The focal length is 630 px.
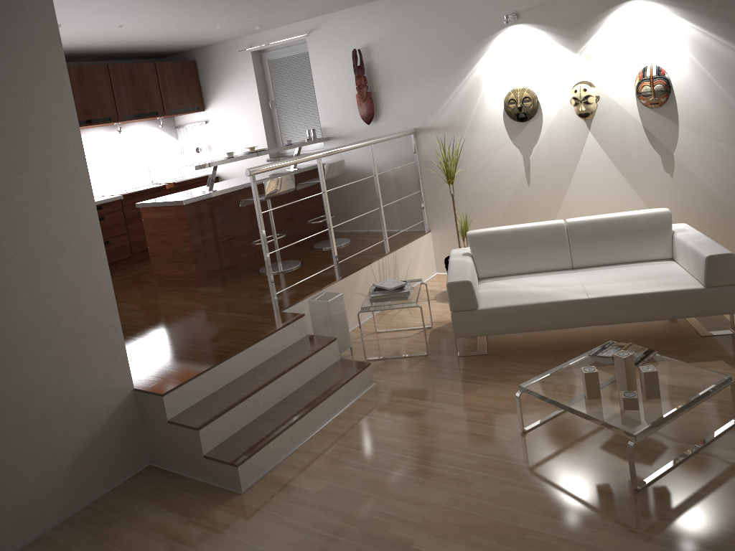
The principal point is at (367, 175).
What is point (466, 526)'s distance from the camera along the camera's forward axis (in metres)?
2.65

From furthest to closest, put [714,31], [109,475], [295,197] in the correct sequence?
[295,197]
[714,31]
[109,475]

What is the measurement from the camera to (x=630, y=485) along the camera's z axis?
2745 millimetres

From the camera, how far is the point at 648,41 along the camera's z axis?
194 inches

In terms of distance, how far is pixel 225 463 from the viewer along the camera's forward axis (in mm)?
3182

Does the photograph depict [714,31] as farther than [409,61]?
No

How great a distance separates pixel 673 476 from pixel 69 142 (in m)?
3.32

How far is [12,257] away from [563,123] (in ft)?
13.9

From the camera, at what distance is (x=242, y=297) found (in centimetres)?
502

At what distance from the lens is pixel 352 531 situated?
8.97 ft

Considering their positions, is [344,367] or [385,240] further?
[385,240]

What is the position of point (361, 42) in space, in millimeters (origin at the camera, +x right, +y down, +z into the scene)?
(-62, -1351, 6418)

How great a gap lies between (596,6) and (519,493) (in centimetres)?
380

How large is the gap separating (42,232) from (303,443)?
180 centimetres

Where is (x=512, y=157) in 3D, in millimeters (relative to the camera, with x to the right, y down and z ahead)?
(1325, -160, 5730)

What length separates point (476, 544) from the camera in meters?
2.54

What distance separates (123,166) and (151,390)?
15.4 ft

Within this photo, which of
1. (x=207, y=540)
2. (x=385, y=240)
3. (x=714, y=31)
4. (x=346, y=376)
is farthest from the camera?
(x=385, y=240)

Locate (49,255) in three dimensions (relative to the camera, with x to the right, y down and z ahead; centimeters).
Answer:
(-161, 41, 318)

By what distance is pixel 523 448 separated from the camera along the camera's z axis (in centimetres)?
315

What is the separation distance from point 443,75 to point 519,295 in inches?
98.6

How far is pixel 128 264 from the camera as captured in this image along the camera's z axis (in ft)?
22.6

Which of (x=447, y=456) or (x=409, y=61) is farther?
(x=409, y=61)
